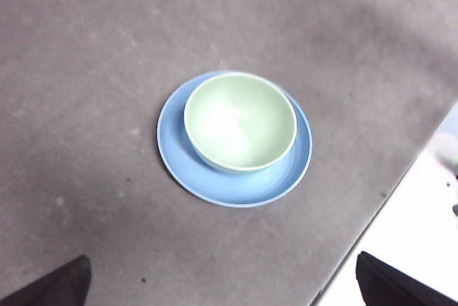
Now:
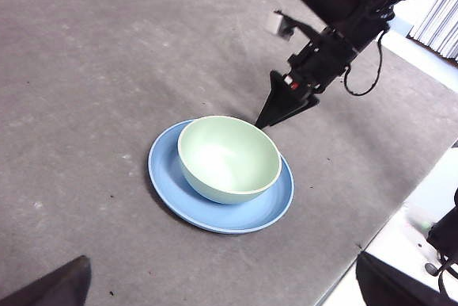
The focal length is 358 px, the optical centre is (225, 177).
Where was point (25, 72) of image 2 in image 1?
[13, 46]
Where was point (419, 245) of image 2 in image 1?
[448, 184]
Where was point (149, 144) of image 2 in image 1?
[157, 113]
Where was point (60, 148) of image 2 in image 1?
[67, 134]
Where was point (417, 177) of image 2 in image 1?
[449, 101]
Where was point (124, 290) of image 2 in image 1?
[155, 275]
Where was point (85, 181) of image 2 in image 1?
[99, 168]
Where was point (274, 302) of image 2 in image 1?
[298, 267]
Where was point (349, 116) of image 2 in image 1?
[374, 34]
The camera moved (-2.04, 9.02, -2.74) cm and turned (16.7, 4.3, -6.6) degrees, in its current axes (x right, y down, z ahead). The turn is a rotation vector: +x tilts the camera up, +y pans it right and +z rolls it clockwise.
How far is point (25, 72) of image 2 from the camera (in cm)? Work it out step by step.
Match in image 1: (13, 46)
Lens distortion: small
Without the rotation = (13, 46) rotated by (-16.7, -4.3, 6.6) degrees = (2, 128)
Parallax in y = 128 - 72 = 56 px
Pixels from centre = 128 - 177 = -49 px
Depth = (focal length × move down - pixels from centre × move ahead) / parallax = (358 × 9.02 - (-49) × (-2.74)) / 56 = (3229.16 - 134.26) / 56 = 3094.9 / 56 = 55.3 cm
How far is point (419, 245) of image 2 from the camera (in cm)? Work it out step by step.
Match in image 1: (448, 184)
Lens distortion: small
Without the rotation = (448, 184) rotated by (-16.7, -4.3, 6.6) degrees = (416, 314)
Parallax in y = 314 - 245 = 69 px
Pixels from centre = 314 - 177 = 137 px
Depth = (focal length × move down - pixels from centre × move ahead) / parallax = (358 × 9.02 - 137 × (-2.74)) / 69 = (3229.16 - (-375.38)) / 69 = 3604.54 / 69 = 52.2 cm
